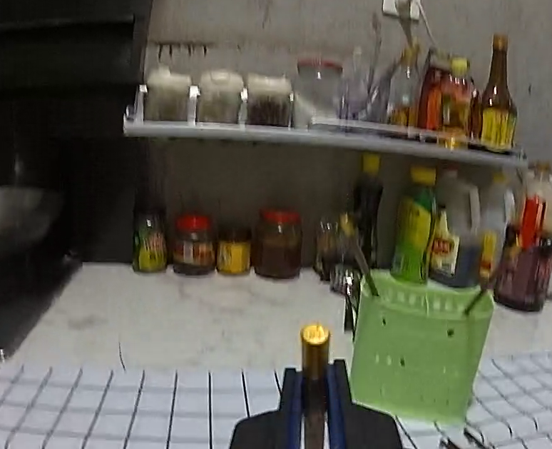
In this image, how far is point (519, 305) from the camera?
764mm

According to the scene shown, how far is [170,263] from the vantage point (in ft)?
2.925

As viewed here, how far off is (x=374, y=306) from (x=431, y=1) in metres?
0.780

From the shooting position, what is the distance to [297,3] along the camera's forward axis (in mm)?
835

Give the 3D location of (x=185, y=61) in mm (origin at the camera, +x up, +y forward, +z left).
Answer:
(331, 834, 184)

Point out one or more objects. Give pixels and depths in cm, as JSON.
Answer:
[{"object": "white counter", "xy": [183, 314], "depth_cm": 67.8}, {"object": "checked cloth", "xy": [83, 436], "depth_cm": 35.6}, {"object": "green utensil holder", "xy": [418, 357], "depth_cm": 41.8}]

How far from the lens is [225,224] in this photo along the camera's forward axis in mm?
911

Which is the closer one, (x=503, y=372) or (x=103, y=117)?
(x=503, y=372)

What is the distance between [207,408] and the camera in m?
0.429

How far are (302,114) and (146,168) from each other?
1.072 feet

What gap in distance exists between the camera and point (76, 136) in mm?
810

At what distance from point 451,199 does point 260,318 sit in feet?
1.616

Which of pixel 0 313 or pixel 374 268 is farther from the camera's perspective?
pixel 374 268

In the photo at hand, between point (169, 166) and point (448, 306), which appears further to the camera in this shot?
point (169, 166)

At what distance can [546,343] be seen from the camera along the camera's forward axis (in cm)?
62.3

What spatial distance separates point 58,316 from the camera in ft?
2.051

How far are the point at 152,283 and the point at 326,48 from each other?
1.915 feet

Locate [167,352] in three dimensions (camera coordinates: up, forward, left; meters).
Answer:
(-0.166, 0.551, 0.146)
